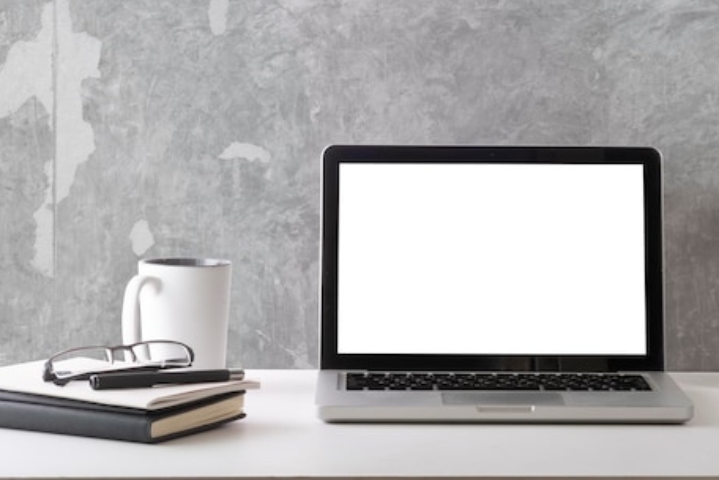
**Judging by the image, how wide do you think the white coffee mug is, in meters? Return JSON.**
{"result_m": 0.10}

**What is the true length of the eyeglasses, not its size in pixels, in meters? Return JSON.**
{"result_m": 0.14}

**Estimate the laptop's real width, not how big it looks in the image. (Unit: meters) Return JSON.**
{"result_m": 0.33}

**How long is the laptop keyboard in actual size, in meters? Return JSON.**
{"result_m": 0.28}

